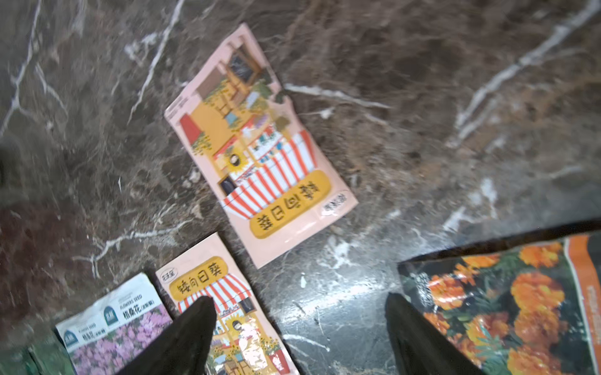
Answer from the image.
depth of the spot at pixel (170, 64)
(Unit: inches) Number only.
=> 8.0
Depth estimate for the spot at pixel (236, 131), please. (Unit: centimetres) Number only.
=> 19.4
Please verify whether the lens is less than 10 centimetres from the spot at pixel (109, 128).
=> No.
